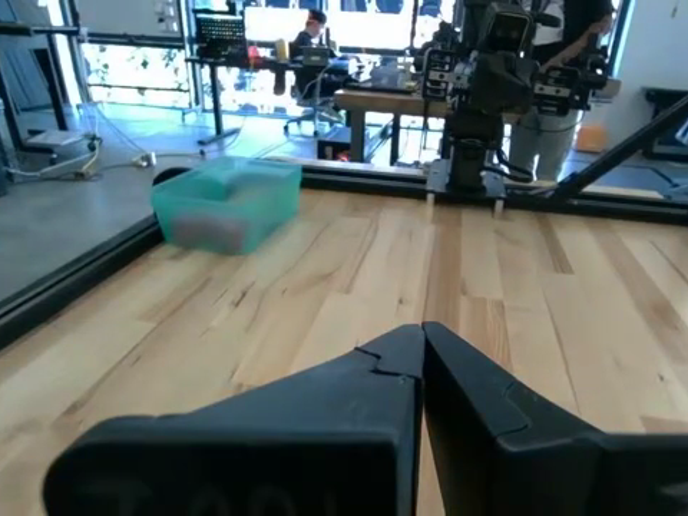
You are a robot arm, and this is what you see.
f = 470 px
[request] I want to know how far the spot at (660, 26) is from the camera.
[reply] approx. 3522 mm
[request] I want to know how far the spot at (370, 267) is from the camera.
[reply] approx. 528 mm
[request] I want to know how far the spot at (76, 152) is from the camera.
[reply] approx. 4055 mm
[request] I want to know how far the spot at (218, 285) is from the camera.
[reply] approx. 484 mm
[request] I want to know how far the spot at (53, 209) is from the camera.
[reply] approx. 3137 mm
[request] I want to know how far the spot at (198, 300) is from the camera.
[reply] approx. 457 mm
